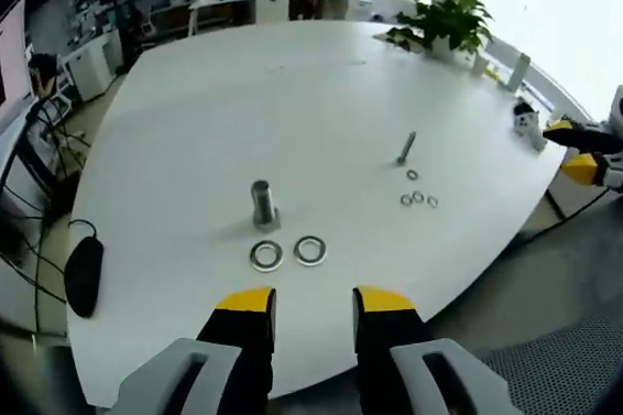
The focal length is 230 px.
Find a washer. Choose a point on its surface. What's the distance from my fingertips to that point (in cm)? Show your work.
Where the fingertips would meet: pixel (306, 276), depth ≈ 12.4 cm
Washer: pixel (309, 239), depth ≈ 25.1 cm
Ahead = object depth - fingertip depth = 25.1 - 12.4 = 12.7 cm
Right of the fingertips ≈ 0.1 cm
Down from the fingertips ≈ 0.8 cm
Total distance = √(ahead² + right² + down²) = √(12.7² + 0.1² + 0.8²) = 12.7 cm
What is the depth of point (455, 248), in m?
0.250
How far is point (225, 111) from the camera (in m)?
0.391
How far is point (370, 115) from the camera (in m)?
0.410
